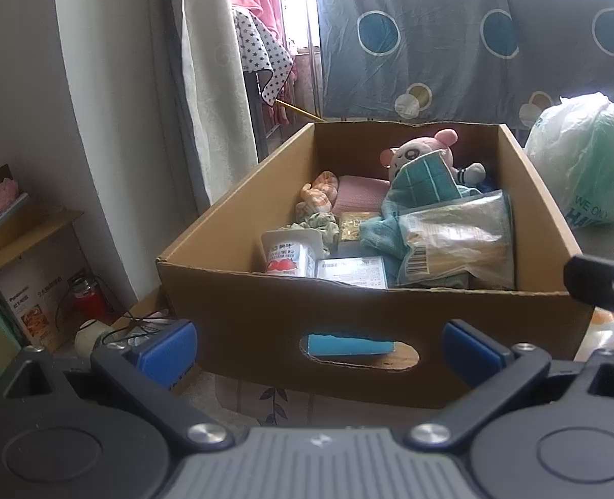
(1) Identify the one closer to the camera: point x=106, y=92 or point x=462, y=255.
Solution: point x=462, y=255
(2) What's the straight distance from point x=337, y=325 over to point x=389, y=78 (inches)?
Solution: 62.5
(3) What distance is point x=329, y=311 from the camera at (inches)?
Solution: 8.5
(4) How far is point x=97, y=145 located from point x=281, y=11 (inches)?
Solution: 55.6
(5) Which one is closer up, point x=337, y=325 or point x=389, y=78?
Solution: point x=337, y=325
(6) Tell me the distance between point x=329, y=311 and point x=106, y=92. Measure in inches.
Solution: 30.5
